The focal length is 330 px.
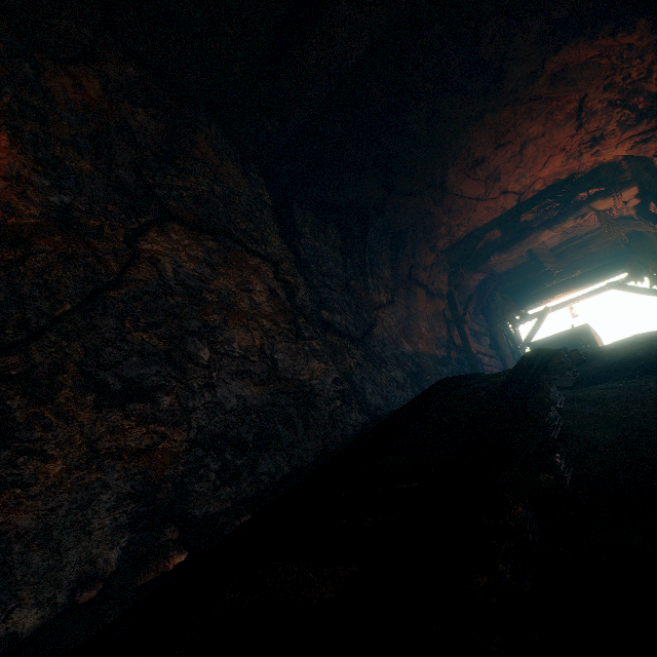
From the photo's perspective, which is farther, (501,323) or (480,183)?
(501,323)

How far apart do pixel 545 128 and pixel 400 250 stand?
3288mm

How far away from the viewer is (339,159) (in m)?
5.52

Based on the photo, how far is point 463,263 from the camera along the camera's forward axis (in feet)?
26.7

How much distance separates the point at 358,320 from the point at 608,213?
21.0ft

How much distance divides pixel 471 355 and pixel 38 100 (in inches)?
328

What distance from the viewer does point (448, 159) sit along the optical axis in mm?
5816

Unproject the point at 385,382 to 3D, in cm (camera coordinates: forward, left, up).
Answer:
(601, -104, -99)

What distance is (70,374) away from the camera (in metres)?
2.85

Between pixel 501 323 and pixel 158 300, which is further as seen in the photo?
pixel 501 323

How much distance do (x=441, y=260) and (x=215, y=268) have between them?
6.07m

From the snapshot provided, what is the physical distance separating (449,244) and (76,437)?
7.55 m

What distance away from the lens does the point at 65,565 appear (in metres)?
2.48

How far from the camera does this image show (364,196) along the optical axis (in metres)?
6.34

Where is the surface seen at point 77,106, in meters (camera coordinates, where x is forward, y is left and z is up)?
(3.28, 2.51, 2.22)

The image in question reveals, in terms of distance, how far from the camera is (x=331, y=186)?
19.5ft

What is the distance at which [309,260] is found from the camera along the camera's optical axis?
19.2ft

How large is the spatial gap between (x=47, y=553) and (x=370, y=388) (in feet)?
12.4

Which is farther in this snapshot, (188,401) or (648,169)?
(648,169)

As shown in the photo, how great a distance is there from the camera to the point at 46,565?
7.87 ft

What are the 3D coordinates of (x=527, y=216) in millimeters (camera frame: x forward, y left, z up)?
(7691, -4651, 2632)

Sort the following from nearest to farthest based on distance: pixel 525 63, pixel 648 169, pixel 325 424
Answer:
pixel 325 424, pixel 525 63, pixel 648 169

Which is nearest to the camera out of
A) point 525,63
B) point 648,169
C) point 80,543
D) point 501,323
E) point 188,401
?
point 80,543
